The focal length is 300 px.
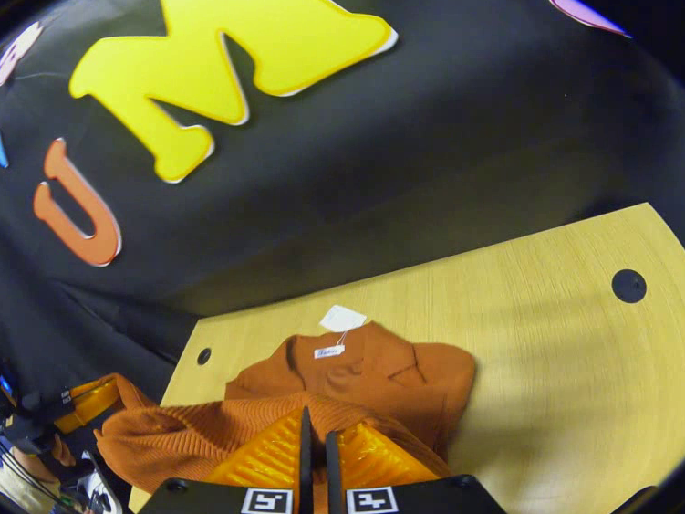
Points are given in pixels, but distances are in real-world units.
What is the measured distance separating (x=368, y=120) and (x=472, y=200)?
16.4 cm

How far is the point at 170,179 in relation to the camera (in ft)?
1.04

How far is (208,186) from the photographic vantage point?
12.78 inches

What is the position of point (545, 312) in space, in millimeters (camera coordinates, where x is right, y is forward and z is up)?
(254, 296, -69)

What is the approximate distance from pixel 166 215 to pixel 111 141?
154mm

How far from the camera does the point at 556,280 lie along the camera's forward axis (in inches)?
12.42

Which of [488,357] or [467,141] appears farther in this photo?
[488,357]

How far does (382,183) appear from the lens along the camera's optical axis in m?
0.31

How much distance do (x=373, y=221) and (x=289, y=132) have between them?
161 mm

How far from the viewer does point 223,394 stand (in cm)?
47.1

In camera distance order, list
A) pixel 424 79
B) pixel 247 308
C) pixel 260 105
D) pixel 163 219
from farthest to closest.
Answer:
1. pixel 247 308
2. pixel 163 219
3. pixel 260 105
4. pixel 424 79

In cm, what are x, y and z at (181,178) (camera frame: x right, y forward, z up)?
(-19.7, 31.6, 11.6)

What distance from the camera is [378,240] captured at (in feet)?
1.31

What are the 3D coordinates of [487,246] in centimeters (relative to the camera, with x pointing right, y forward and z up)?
(22.7, 42.3, 2.2)

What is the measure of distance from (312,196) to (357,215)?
0.06m

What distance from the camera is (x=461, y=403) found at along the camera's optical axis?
256 mm

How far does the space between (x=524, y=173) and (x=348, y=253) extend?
27.0 cm

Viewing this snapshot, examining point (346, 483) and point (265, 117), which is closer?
point (346, 483)

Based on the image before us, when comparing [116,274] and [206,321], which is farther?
[206,321]

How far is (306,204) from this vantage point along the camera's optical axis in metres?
0.34

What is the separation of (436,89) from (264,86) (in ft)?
0.51

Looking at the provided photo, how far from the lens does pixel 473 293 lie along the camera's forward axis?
0.38m

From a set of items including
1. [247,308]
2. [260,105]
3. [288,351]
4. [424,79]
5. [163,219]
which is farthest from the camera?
[247,308]
